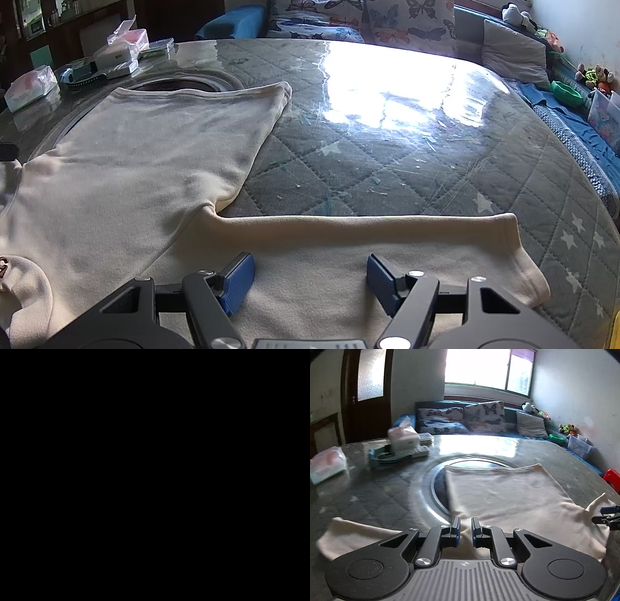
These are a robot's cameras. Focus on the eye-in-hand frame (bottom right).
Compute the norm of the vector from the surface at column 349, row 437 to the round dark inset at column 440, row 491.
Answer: 97.5 inches
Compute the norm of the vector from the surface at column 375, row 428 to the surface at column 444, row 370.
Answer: 54.4 inches
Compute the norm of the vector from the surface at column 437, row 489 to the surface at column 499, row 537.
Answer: 8.5 inches
